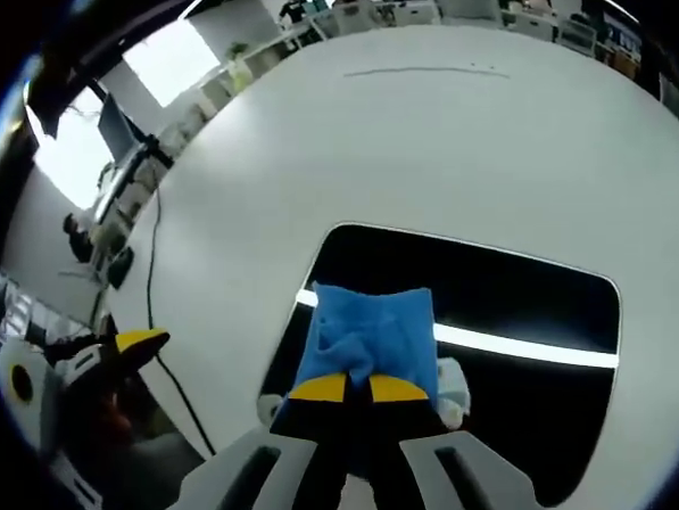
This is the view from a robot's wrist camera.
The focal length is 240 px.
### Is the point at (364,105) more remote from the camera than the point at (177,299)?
Yes

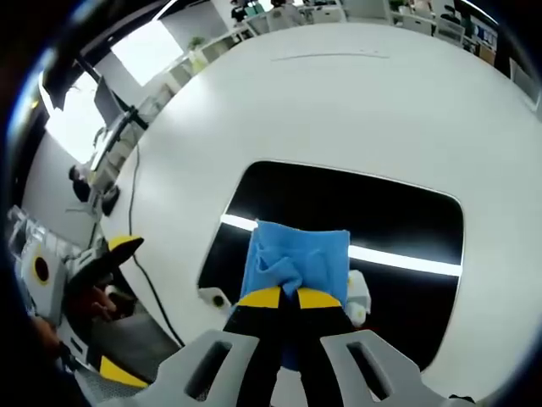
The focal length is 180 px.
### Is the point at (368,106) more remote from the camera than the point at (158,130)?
No

